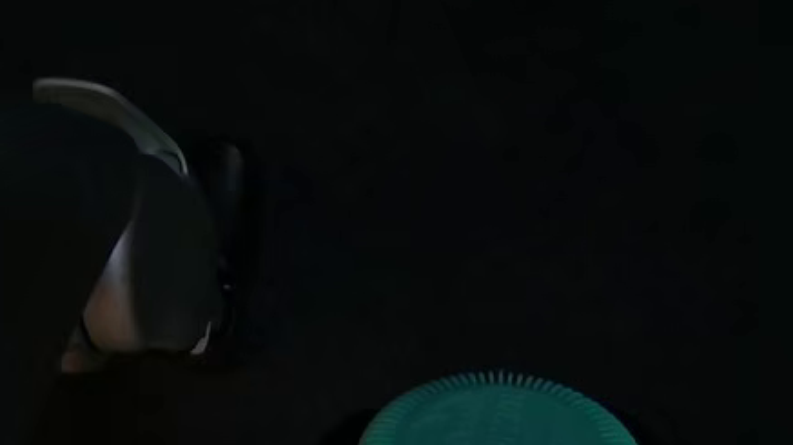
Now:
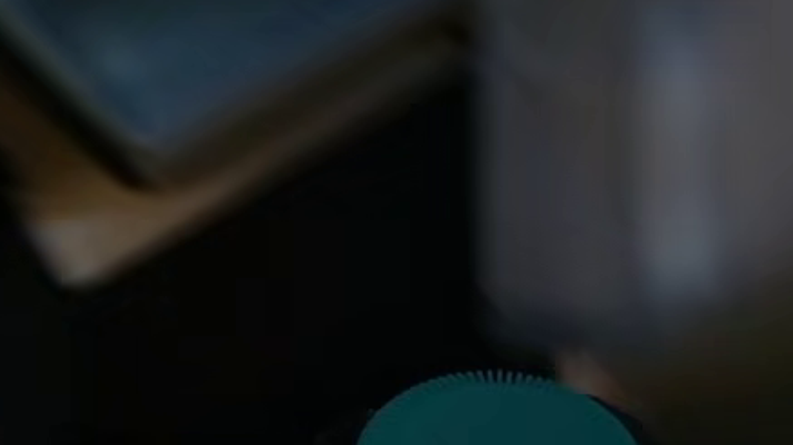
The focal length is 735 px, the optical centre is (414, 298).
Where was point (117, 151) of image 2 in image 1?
out of view
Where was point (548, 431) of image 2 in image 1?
on the gripper
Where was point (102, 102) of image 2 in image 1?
out of view
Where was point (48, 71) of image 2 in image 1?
out of view
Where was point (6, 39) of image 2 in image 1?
out of view
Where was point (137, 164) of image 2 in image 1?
out of view
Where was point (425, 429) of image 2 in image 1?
on the gripper
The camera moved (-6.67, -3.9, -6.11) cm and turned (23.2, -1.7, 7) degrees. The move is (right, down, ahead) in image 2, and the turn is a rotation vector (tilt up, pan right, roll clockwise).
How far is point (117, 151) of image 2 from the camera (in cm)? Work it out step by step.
Match in image 1: out of view, so can't triangulate
Depth ≈ 65.9 cm
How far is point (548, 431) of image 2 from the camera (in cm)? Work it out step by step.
Match in image 1: it moves with the camera, so can't triangulate
Depth ≈ 7.1 cm
